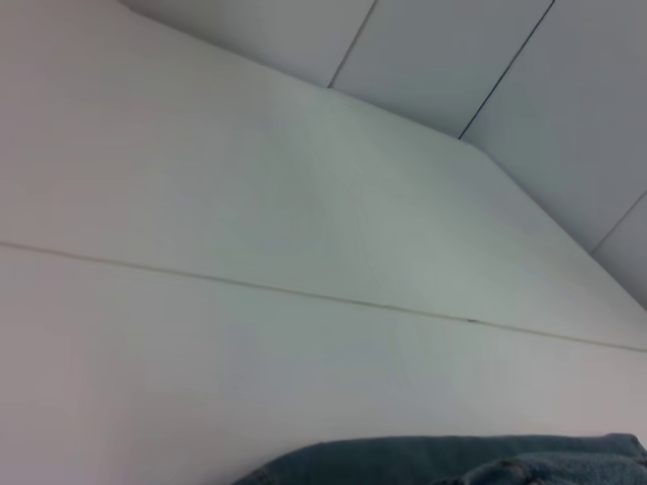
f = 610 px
The point at column 636, row 394 and the point at column 129, row 34: which is further from the camera?
point at column 129, row 34

Please estimate how far the point at column 620, row 63 lies from the point at column 129, row 34. I need it in cm. Leave out the unit.
81.5

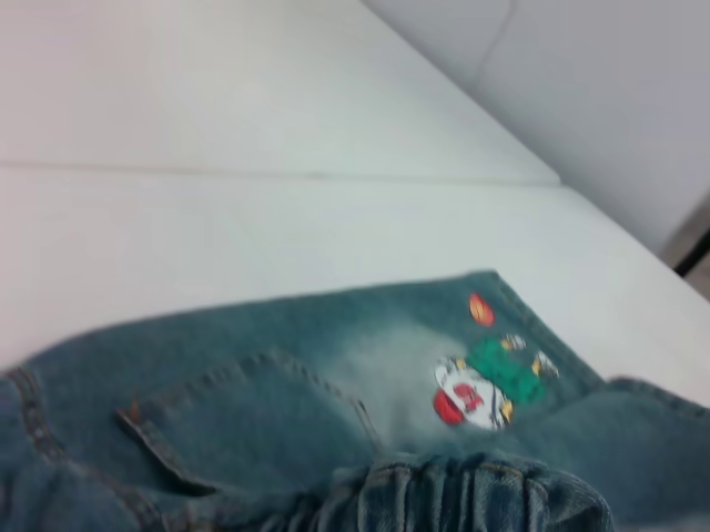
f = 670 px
The point at column 659, row 211 and the point at column 460, row 441: which is further from the camera?
point at column 659, row 211

Please estimate how far the point at column 156, row 321 lies from the point at column 460, row 441. I need it in cm. Leave out the unit.
19.7

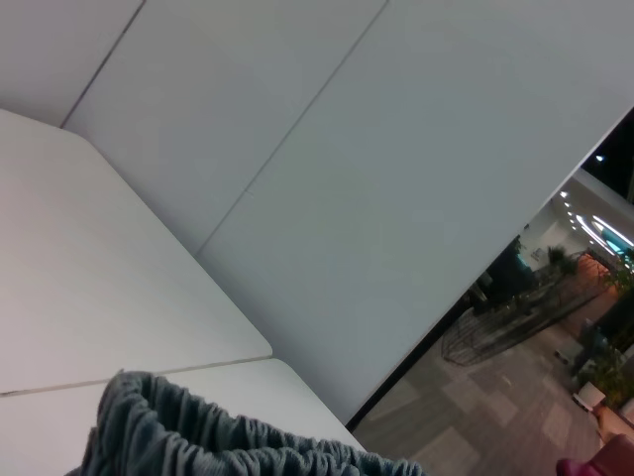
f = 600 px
The point at column 572, row 413 and the point at column 203, row 127: which is further from the camera?
point at column 572, row 413

Please estimate how far the point at column 468, row 313 lies from the point at column 610, row 221. I need it in cm. Leave out the unit.
495.6

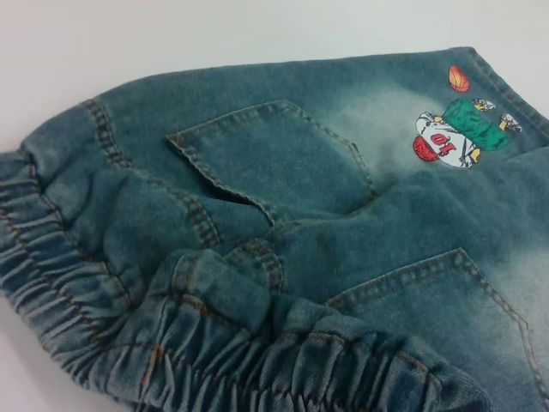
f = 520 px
The point at column 334, row 381 and the point at column 487, row 282: which is further from the camera?
point at column 487, row 282

Please estimate how far the point at column 47, row 342 lies from the point at column 346, row 287. I need it in cm. Leave out the unit.
15.5

